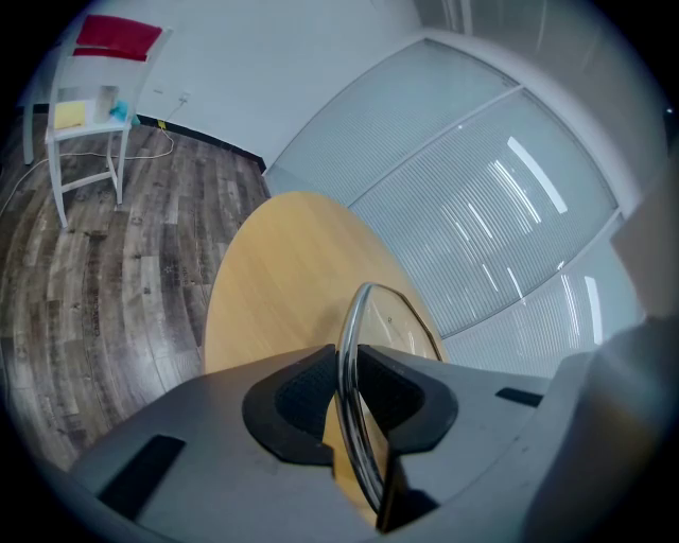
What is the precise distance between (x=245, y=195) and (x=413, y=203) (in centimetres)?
134.5

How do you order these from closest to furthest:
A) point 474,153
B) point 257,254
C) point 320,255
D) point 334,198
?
1. point 257,254
2. point 320,255
3. point 474,153
4. point 334,198

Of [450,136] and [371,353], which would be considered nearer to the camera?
[371,353]

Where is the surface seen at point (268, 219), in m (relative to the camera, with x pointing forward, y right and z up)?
(0.211, -0.106, 0.072)

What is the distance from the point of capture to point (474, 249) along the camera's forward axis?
29.08 inches

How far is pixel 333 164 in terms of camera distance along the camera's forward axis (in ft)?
3.785

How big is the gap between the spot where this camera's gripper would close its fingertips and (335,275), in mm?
172

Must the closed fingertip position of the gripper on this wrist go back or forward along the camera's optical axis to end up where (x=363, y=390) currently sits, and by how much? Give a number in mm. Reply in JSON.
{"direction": "back", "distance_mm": 20}

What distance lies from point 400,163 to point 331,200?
0.747 meters

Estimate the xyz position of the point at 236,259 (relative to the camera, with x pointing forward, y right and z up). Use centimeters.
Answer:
(14.1, -10.6, 1.0)

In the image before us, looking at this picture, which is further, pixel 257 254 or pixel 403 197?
pixel 403 197

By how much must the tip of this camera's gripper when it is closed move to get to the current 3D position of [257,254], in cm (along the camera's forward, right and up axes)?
(5.6, -10.4, 7.0)

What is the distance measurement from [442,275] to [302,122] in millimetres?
1900

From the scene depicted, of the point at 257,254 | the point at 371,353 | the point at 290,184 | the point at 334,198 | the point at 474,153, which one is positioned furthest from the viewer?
the point at 290,184

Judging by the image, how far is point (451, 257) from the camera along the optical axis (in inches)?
31.73

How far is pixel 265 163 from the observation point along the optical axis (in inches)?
62.35

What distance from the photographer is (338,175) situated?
1133 mm

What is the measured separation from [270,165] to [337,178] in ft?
3.490

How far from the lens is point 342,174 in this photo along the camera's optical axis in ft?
3.674

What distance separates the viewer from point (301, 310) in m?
0.175

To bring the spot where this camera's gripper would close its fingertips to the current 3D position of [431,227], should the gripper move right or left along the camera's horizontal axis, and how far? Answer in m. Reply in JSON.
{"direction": "right", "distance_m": 0.510}

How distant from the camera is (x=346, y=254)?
14.26 inches

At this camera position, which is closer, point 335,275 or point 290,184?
point 335,275

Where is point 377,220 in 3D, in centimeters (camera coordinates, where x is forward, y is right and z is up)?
(100.9, 22.4, 32.1)

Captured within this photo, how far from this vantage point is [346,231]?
0.444 meters

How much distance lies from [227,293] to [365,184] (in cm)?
113.4

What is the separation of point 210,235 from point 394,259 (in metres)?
1.072
